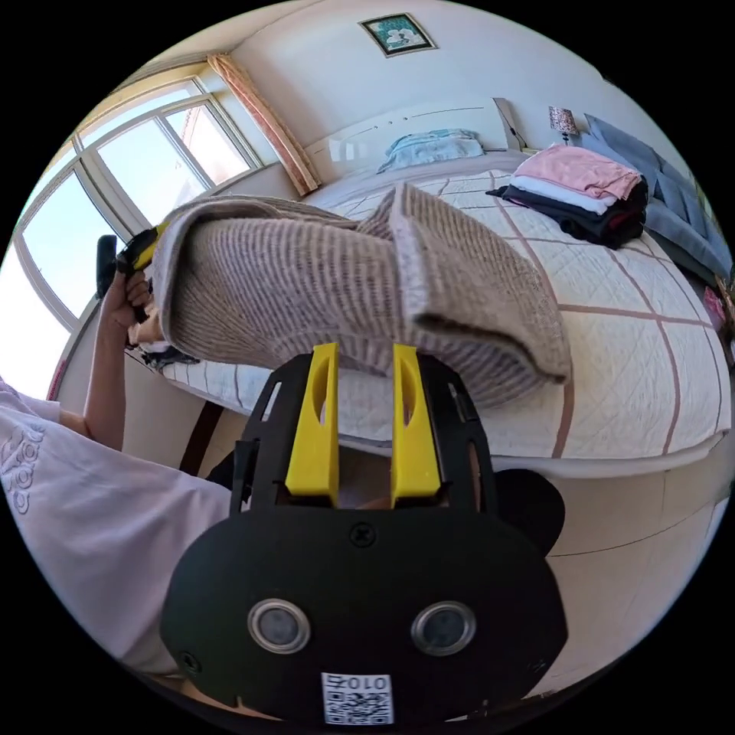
How far is pixel (358, 519) from me, looking through this camera?
Answer:
Roughly 4.8 centimeters.
From this vantage point, how far off is pixel (243, 393)?
Answer:
Roughly 38.7 centimeters.
How far is pixel (437, 459) from where the picture was taken?
Answer:
Roughly 6.9 centimeters.
Range to pixel (503, 458)?
Answer:
Roughly 20.2 centimeters.
Please determine whether pixel (470, 550) is closer to the camera than pixel (286, 189). Reply YES or NO.
Answer:
YES.
I'd like the distance from the camera to pixel (316, 543).
Answer:
Roughly 4.3 centimeters.
How far would I have to move to get from pixel (316, 543) to pixel (286, 189) in a straight line?
Answer:
Roughly 230.1 centimeters.
I'd like to know the distance between pixel (358, 519) and pixel (470, 550).
Answer:
Roughly 3.1 centimeters.
